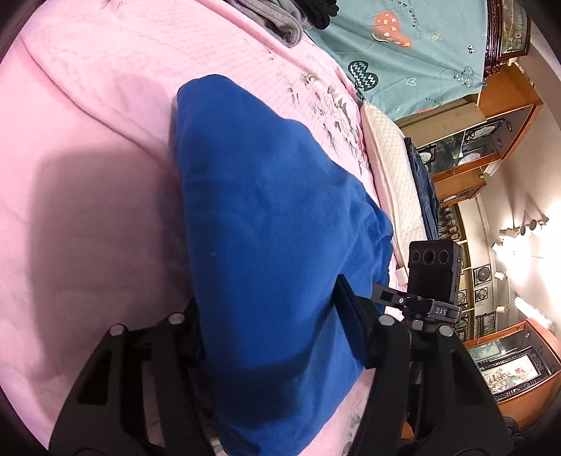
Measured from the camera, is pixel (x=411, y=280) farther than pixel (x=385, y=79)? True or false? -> False.
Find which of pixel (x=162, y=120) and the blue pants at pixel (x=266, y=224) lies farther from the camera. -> Pixel (x=162, y=120).
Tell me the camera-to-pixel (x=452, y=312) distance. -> 163 mm.
